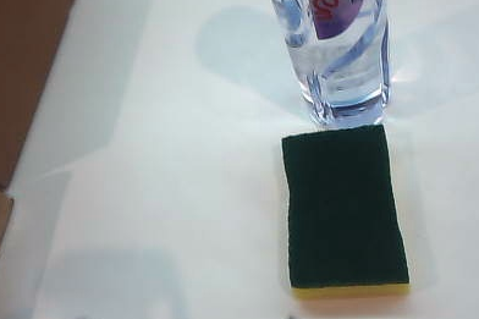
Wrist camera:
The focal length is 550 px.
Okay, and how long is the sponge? 10.3cm
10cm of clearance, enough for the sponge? yes
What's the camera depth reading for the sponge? 34.4cm
